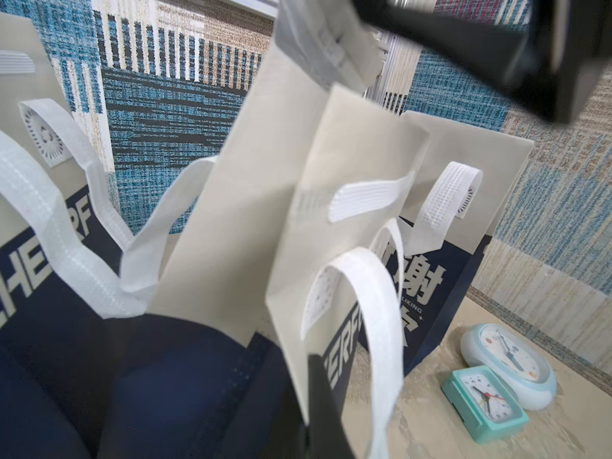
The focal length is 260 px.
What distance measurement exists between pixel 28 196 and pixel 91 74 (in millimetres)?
356

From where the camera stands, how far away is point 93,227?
0.158 m

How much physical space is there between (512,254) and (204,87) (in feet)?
2.112

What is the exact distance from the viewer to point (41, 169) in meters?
0.115

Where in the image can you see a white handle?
(376, 317)

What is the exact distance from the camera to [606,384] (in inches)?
16.23

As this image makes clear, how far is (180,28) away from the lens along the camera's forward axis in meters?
0.384

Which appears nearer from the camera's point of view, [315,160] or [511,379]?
[315,160]

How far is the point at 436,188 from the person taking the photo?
0.688 feet

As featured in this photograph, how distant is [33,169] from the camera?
4.41 inches

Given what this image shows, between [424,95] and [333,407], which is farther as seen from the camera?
[424,95]

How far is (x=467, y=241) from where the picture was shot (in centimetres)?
23.4

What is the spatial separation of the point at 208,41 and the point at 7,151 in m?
0.398

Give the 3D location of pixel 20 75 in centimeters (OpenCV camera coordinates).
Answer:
(-14.7, -7.4, 13.2)

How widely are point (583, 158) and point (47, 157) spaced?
0.639 metres

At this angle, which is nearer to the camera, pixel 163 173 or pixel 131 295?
pixel 131 295

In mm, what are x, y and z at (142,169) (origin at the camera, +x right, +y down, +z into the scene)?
(-280, -97, 443)

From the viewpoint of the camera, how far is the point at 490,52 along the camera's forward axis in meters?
0.073
